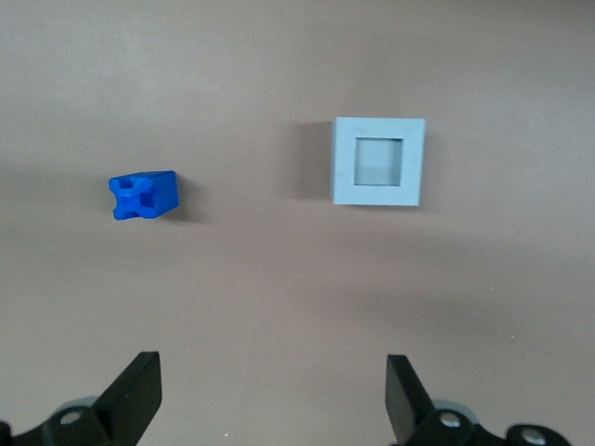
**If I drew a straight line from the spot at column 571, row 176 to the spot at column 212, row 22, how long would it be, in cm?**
It comes to 47.3 cm.

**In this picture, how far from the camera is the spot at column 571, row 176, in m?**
0.471 m, roughly.

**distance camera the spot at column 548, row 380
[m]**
About 0.527 m.

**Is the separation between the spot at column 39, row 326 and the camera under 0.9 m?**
Yes

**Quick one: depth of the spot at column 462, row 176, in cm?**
The depth is 47.4 cm.

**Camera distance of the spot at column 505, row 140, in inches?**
Close to 18.3 in.

